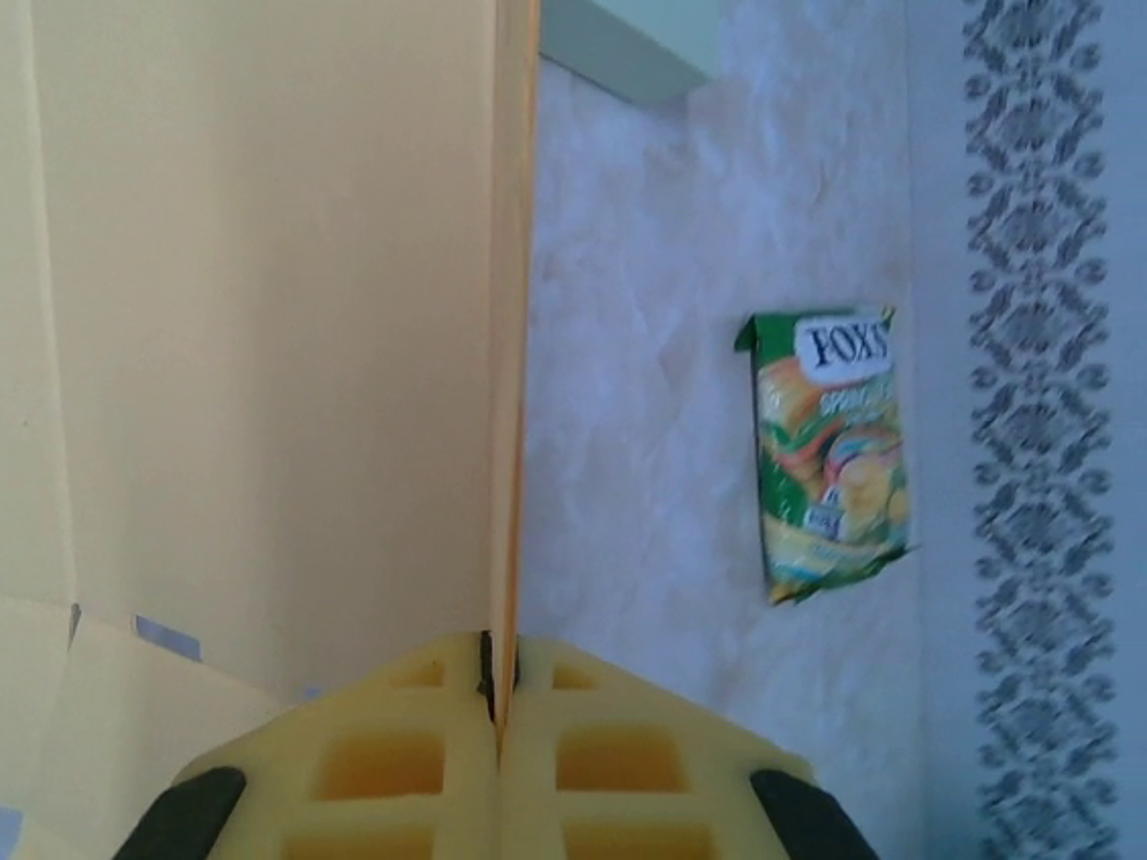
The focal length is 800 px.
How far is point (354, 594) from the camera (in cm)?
14.2
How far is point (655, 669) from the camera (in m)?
0.35
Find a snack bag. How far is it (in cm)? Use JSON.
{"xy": [832, 478], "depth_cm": 39.8}
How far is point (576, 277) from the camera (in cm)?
32.4
